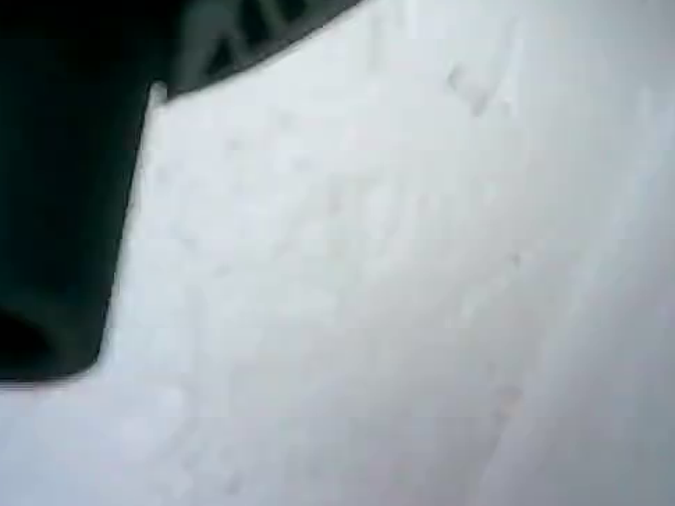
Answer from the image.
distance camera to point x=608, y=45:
0.14 meters
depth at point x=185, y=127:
0.16 meters
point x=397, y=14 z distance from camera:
0.15 meters
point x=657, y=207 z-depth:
0.15 meters
